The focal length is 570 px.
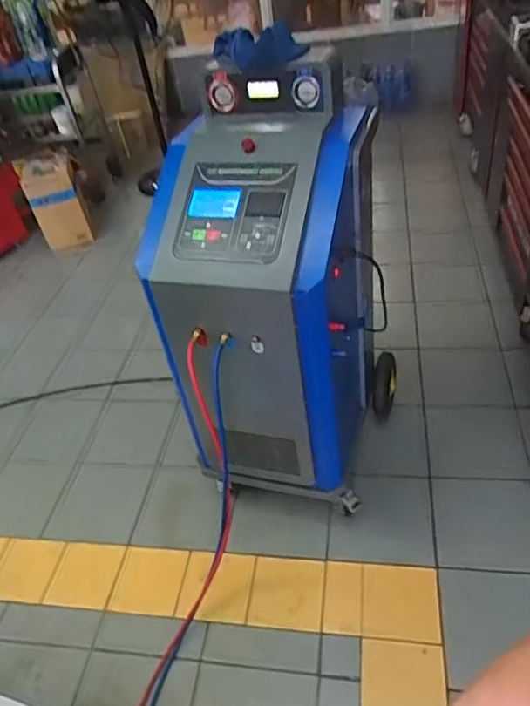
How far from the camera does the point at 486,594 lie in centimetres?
144.7

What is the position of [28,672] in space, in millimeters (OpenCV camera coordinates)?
(-625, 844, 1495)

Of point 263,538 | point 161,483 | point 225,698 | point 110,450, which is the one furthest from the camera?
point 110,450

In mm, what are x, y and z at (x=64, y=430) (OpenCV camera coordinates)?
(-765, 294, 2155)

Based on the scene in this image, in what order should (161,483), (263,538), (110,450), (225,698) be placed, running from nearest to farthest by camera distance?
(225,698), (263,538), (161,483), (110,450)

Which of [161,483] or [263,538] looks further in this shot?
[161,483]

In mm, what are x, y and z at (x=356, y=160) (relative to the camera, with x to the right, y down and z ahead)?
(207, -436, 1283)

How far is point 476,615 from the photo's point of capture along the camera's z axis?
4.674 feet

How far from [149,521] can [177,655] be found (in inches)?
18.02

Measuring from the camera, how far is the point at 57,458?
6.933ft

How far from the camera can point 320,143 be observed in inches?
48.62

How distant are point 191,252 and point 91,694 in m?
1.149

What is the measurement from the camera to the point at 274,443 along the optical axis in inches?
58.83

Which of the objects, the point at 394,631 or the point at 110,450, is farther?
the point at 110,450

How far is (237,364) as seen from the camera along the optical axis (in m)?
1.343

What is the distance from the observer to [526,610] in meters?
1.393

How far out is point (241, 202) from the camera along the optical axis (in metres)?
1.194

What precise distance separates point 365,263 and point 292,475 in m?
0.617

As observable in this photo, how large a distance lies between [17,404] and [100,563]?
79.2cm

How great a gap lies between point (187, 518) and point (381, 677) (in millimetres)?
727

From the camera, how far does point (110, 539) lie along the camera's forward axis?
180.1 centimetres

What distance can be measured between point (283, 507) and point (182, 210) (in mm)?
948

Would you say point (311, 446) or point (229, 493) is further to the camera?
point (229, 493)
